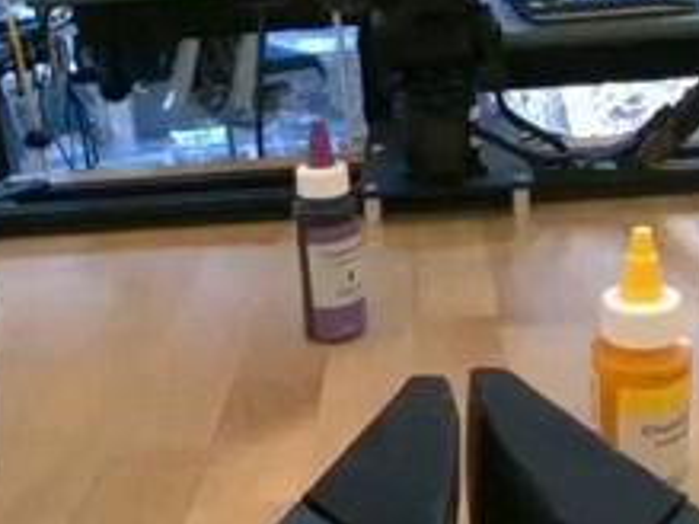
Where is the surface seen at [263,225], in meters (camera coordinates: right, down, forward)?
(-0.065, -0.028, 0.784)

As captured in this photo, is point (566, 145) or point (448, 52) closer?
point (448, 52)

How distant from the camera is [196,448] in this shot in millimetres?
486

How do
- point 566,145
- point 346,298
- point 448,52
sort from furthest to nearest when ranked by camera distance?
point 566,145, point 448,52, point 346,298

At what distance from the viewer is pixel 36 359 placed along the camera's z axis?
0.59 meters

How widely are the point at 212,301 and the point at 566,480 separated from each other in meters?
0.58

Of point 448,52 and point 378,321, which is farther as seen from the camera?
point 448,52

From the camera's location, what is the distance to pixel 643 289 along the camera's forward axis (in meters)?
0.36

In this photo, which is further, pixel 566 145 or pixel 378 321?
pixel 566 145

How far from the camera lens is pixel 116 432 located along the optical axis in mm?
505

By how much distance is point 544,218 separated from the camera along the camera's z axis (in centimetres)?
75.0

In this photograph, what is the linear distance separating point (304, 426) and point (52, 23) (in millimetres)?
866

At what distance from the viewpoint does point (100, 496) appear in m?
0.45

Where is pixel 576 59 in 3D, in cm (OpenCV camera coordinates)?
(24.6, -21.9, 110.9)

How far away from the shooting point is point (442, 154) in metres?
0.77

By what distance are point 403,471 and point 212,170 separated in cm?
80.8

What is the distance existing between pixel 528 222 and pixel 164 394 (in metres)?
0.32

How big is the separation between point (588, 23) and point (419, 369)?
0.68 metres

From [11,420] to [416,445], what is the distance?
0.48 meters

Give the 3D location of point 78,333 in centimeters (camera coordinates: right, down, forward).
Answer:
(-16.2, 4.3, 62.3)

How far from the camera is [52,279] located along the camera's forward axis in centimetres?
70.9

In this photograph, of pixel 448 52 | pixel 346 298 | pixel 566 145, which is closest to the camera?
pixel 346 298

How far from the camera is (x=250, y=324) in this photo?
0.61m
